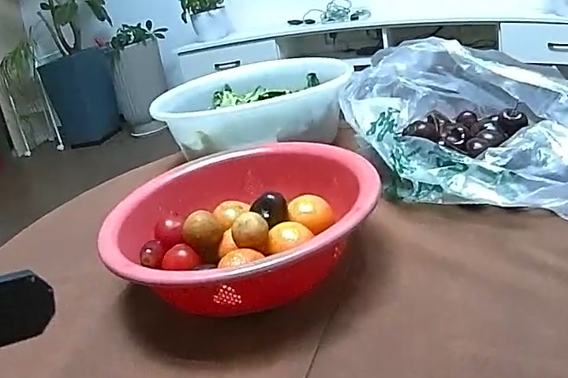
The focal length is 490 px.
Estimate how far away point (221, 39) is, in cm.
213.4
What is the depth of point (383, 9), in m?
2.094
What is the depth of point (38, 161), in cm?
254.6
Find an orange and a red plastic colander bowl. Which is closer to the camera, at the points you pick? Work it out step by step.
Orange: at (308, 211), depth ≈ 34.6 cm
Red plastic colander bowl: at (291, 168), depth ≈ 39.5 cm
Compare the depths: 34.6 < 39.5
Closer to the camera: orange
